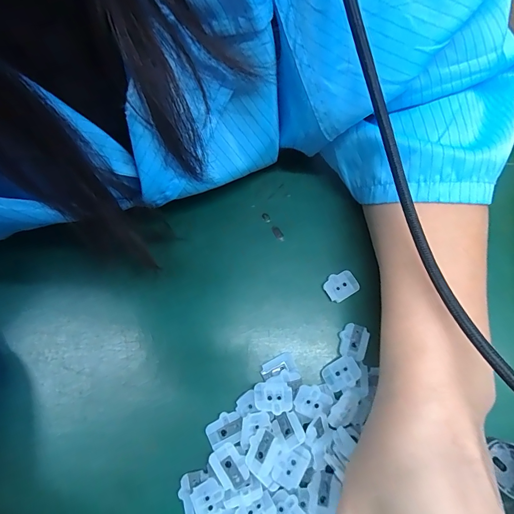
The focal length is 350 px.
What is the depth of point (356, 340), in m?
0.220
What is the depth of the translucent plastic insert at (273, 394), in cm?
20.2
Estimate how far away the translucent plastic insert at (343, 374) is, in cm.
21.0
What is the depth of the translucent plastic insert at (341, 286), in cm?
23.2
